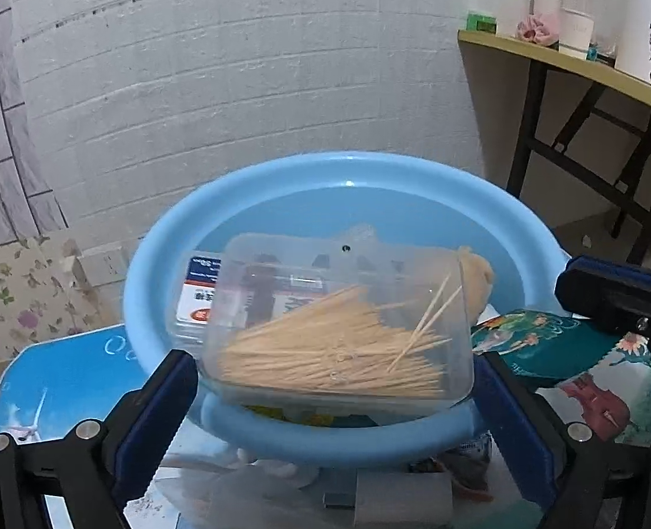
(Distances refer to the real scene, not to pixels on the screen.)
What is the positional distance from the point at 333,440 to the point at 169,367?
56 mm

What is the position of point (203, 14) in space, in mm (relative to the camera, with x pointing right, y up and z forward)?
(-210, 423, 481)

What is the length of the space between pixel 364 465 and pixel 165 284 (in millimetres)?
151

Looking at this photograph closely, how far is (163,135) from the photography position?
593 millimetres

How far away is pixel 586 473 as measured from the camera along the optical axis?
0.168ft

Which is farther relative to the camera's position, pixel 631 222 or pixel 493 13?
pixel 631 222

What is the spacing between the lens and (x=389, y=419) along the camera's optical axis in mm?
121

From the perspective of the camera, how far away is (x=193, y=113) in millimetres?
588

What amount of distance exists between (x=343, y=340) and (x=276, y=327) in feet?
0.08

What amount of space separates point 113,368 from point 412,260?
0.24 m

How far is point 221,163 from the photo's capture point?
66.7 centimetres

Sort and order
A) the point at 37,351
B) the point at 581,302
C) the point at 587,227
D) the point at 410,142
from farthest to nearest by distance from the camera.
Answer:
1. the point at 587,227
2. the point at 410,142
3. the point at 37,351
4. the point at 581,302

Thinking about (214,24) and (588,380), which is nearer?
(588,380)

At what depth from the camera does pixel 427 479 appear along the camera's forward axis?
141mm

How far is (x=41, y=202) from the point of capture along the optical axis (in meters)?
0.56

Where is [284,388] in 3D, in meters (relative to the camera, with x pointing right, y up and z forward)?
(-0.014, -0.041, 0.115)

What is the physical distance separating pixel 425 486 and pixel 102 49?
710mm

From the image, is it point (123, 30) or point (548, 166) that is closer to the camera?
point (123, 30)

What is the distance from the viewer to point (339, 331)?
12.7 cm

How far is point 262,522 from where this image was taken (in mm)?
151

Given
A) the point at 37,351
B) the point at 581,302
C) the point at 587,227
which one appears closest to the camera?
the point at 581,302

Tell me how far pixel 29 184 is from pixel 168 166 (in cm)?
31.3

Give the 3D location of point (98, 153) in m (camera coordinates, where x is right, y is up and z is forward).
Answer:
(-0.430, 0.205, 0.561)
